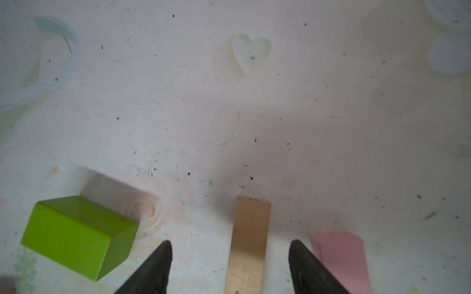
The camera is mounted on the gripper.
Tell me the horizontal and vertical moves to align the end effector with the pink brick at <341, 256>. Spell it out. right three inches, then down one inch
The tan plank at <248, 244> within 0.42 inches of the fingers' ends? Write 1 for yes and 0 for no. 0
What's the left-right separation from the fingertips to the green brick at <76, 234>? Spell it out. left four inches
